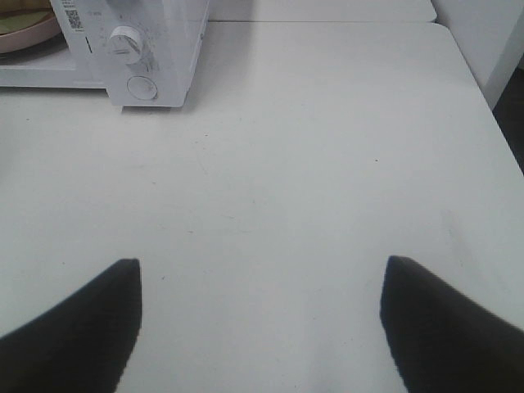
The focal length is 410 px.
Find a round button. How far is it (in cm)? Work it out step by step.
Location: (141, 86)
Opposite edges: (128, 88), (156, 88)
Apparent size = 156 − 128 = 28 px
Physical size ≈ 3.5 cm
Distance from the camera = focal length × physical size / apparent size = 410 × 3.5 / 28 = 51.2 cm
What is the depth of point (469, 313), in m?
0.086
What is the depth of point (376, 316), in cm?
36.2
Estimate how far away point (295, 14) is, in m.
0.703
